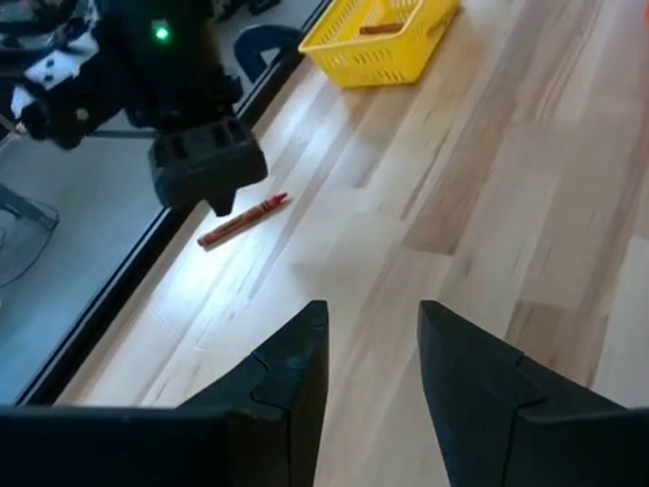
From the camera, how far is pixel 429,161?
32.7 centimeters

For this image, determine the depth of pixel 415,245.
28.7 centimeters

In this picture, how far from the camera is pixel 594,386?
19.3 centimeters

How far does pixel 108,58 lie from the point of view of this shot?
22.1 centimeters

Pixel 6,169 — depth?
377.5 centimeters

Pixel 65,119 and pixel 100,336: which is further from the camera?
pixel 100,336

